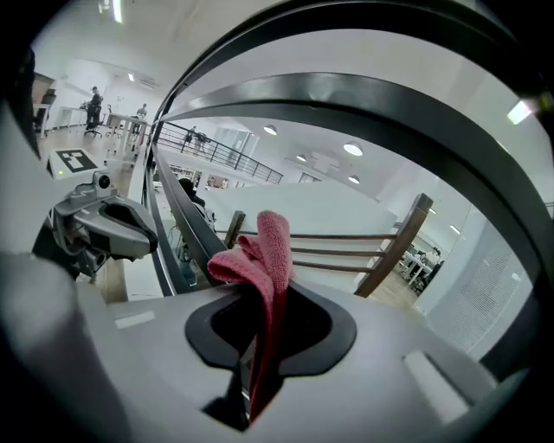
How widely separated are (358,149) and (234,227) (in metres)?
2.962

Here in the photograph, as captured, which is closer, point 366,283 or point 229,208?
point 366,283

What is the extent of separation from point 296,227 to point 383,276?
958 mm

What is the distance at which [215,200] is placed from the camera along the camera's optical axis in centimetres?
244.0

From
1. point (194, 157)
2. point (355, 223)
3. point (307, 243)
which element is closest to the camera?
point (355, 223)

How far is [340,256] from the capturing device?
110.6 centimetres

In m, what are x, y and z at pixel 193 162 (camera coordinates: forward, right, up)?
(3.967, -3.003, 1.915)

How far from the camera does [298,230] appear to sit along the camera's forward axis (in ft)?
4.566

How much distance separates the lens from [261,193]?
1742 mm

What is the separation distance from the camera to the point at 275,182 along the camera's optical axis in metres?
7.672

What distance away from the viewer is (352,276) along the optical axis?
1036 mm

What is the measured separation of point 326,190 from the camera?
125.9 centimetres

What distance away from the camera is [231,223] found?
80.33 inches

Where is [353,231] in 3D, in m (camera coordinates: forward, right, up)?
(1.079, 0.690, -0.142)

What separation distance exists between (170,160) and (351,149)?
5.325m

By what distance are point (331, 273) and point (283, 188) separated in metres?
1.084

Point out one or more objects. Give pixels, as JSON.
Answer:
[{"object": "cloth", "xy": [264, 251]}, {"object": "handrail", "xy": [346, 94]}]

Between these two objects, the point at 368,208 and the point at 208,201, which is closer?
the point at 368,208
